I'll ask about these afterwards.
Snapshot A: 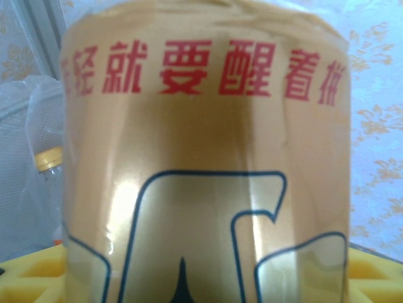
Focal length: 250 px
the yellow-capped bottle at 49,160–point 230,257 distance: 24.5 cm.
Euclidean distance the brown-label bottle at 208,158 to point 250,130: 1.2 cm.
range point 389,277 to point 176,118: 6.5 cm.
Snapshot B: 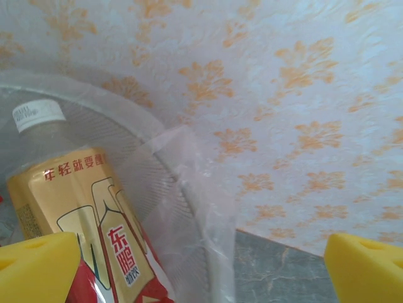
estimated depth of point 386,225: 40.5 cm.
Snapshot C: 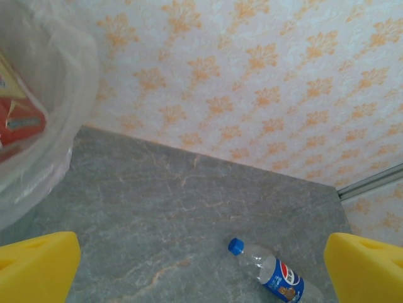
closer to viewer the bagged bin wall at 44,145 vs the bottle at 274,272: The bagged bin wall.
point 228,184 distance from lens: 61.5 cm.
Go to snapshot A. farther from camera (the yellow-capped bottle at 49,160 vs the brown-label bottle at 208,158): The yellow-capped bottle.
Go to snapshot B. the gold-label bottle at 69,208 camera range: 15.2 cm.
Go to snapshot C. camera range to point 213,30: 35.9 cm.
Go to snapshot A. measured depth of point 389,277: 6.1 cm.
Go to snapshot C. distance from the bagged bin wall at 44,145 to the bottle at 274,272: 47.6 cm.
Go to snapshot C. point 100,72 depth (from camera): 40.8 cm.
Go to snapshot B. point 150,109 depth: 29.5 cm.
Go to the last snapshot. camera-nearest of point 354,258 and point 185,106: Point 354,258.
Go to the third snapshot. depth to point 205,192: 56.8 cm.
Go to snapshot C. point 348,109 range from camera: 51.8 cm.
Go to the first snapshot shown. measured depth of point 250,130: 5.8 cm.
